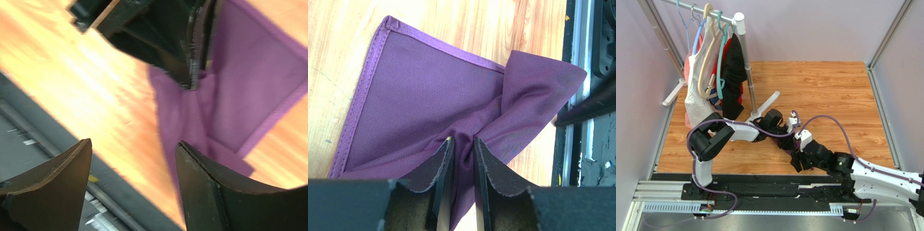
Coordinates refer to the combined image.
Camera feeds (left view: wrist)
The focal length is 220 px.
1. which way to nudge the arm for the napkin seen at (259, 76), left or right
right
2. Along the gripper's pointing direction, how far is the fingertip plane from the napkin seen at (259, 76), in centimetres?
7 centimeters
